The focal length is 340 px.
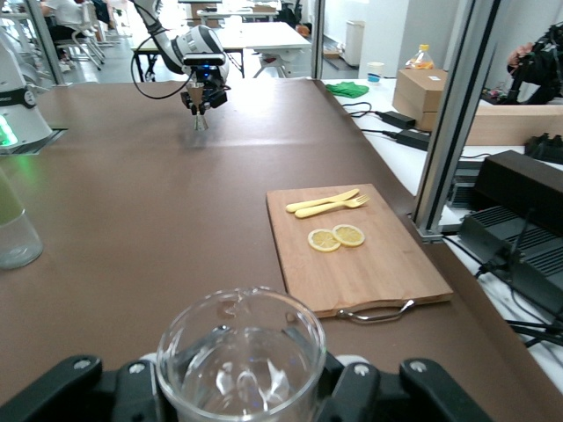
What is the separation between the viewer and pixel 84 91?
4.702 ft

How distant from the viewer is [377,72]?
1.546 metres

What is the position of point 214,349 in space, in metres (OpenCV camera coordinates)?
(-0.027, 0.053, 0.131)

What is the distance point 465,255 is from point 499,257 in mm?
54

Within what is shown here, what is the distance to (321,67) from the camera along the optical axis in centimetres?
162.6

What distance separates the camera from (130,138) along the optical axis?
1.011 meters

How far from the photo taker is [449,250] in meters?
0.603

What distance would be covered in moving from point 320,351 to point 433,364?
0.124 feet

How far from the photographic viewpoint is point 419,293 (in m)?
0.497

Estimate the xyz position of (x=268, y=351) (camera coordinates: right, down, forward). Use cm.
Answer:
(-0.6, 5.9, 14.4)

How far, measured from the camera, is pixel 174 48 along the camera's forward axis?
1077 mm

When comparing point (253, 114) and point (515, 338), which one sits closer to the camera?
point (515, 338)

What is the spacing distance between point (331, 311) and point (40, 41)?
1696 mm

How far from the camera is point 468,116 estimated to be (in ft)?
1.686

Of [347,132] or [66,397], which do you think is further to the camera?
[347,132]

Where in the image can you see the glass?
(240, 365)

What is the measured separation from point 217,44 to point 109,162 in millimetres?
483

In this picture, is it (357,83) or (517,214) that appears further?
(357,83)
